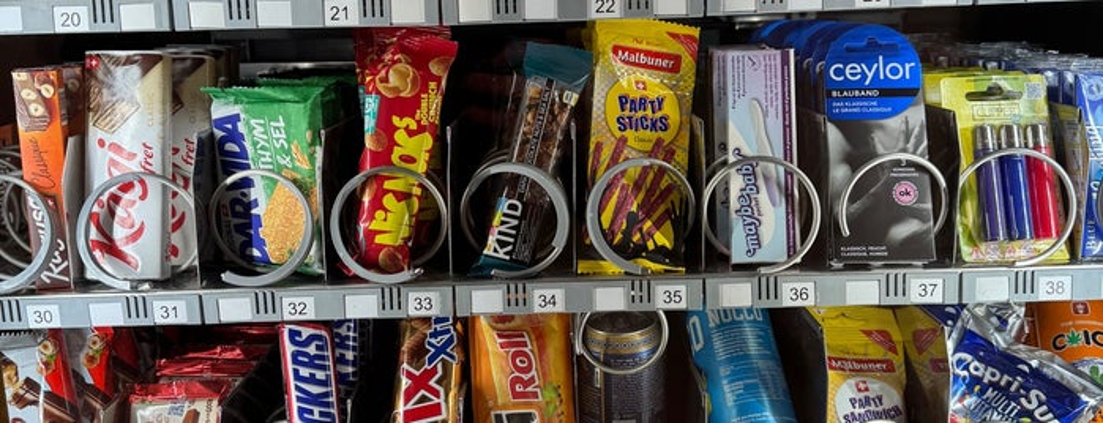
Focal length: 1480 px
The red candy wrapper @ (398,133) length?
Answer: 16.5 centimetres
Please report the distance between the lens and the red candy wrapper @ (398,133).
Answer: 99.1 centimetres
